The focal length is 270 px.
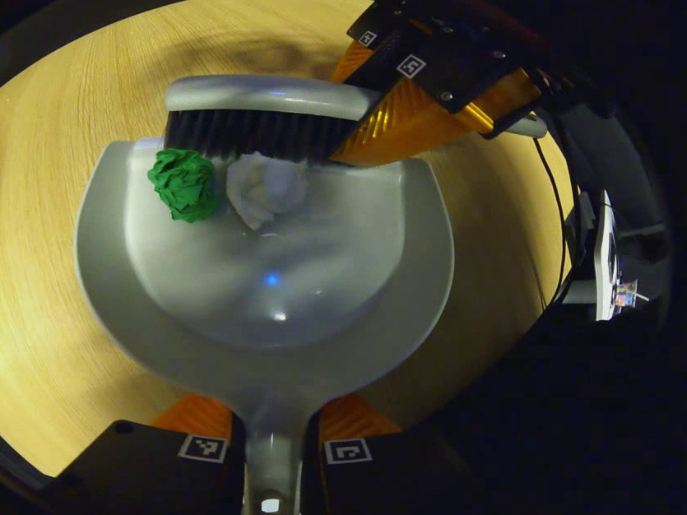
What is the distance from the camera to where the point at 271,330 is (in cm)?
13.6

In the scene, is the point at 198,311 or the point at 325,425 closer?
the point at 325,425

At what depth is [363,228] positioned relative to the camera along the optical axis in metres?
0.159

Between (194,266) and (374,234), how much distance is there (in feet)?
0.354

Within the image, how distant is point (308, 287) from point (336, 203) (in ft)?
0.190

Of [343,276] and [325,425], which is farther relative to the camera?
[343,276]

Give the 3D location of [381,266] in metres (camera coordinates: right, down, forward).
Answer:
(0.024, 0.006, 0.162)

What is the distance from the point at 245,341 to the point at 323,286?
5.7cm

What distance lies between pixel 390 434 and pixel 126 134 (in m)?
0.242

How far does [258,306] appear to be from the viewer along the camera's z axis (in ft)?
0.448

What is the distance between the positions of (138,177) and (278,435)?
0.564ft

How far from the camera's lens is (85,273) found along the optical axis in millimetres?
78

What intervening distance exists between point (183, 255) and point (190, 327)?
0.152ft

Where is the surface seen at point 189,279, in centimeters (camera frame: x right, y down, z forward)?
(-8.2, 1.3, 12.4)

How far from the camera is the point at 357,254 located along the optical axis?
0.158 m

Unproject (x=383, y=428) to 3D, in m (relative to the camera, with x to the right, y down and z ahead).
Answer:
(0.021, 0.073, 0.081)

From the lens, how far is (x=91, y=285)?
0.079 metres

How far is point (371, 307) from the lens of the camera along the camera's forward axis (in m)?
0.155

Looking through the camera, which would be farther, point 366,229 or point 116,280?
point 366,229

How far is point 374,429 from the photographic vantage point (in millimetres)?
81

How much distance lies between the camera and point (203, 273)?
0.417ft
